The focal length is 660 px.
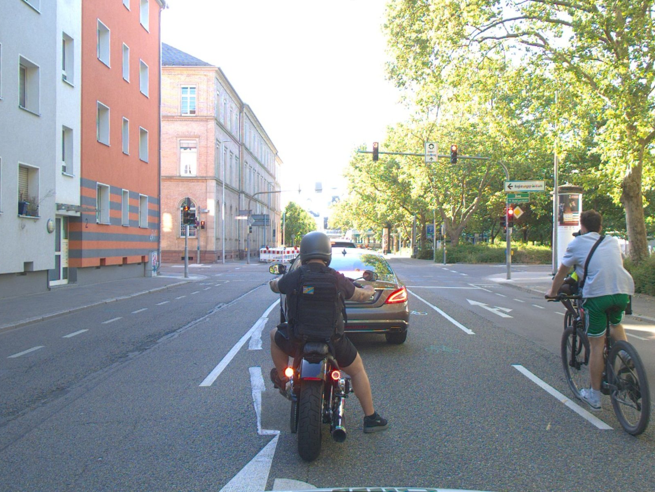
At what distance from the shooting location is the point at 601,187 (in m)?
21.3

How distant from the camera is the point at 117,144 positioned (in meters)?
25.5

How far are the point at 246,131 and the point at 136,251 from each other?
37.2 metres

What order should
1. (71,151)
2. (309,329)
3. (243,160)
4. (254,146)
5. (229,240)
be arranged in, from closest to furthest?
(309,329), (71,151), (229,240), (243,160), (254,146)

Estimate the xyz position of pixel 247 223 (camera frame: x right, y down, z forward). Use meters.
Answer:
(-7.68, -2.07, 63.82)

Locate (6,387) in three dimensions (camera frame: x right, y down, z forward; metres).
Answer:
(-3.57, 1.49, 7.48)

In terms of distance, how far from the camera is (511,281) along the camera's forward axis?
28466mm

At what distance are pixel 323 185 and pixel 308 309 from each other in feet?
155

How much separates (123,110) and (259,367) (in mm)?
20355

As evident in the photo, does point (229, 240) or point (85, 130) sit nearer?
point (85, 130)

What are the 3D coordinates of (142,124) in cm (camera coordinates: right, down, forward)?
(-798, -501, 2881)

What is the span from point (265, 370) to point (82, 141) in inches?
652

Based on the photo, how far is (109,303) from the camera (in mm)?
17826

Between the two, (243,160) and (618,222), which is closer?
(618,222)

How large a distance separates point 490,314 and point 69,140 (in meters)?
14.5

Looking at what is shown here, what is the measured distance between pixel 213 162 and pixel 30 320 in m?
35.6

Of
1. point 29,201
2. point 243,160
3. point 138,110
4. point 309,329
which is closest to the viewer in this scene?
point 309,329

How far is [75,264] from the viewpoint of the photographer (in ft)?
72.7

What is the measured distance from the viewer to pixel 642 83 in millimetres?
17297

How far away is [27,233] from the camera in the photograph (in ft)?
59.7

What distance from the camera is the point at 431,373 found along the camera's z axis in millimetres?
7921

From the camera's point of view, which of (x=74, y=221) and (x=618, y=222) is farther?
(x=74, y=221)

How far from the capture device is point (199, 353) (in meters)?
9.54
